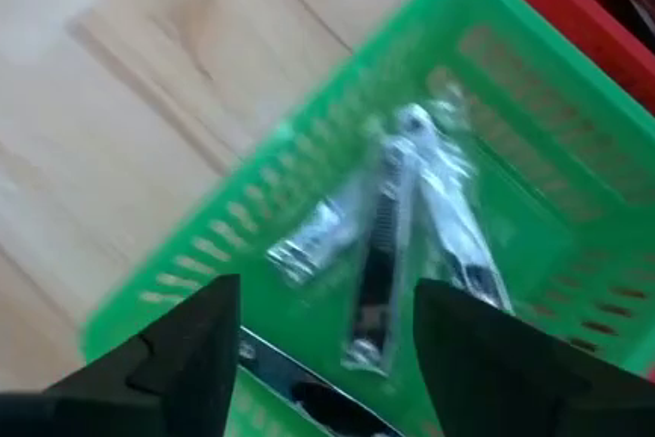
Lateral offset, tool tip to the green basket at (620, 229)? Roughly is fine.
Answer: 10 cm right
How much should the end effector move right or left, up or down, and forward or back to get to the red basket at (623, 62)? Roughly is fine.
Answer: 9 cm right, 5 cm up and 5 cm forward
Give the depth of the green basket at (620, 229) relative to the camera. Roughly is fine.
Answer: 16 cm
